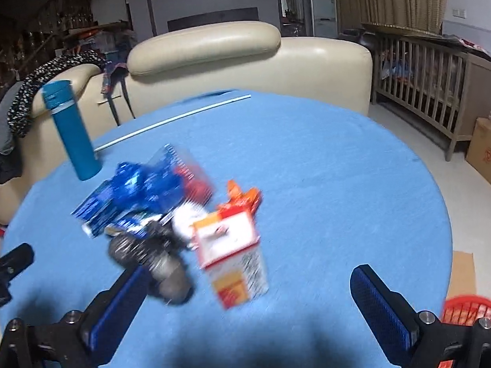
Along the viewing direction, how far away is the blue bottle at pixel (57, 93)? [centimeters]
The blue bottle at pixel (57, 93) sits about 32.3 cm away.
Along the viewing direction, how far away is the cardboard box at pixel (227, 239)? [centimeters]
The cardboard box at pixel (227, 239) sits about 17.5 cm away.
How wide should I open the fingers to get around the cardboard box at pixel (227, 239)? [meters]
I'd say 0.045 m.
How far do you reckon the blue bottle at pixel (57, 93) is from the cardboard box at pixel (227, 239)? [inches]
About 16.9 in, straight-line.
